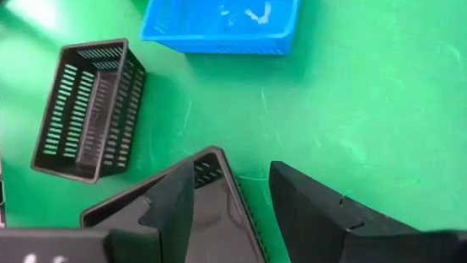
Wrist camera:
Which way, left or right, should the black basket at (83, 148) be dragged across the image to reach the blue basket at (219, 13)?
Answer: Right.
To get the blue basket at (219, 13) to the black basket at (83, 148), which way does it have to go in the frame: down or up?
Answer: Down.
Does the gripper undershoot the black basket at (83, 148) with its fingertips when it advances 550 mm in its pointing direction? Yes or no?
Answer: No.
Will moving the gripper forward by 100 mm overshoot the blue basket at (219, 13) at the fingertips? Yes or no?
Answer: No.
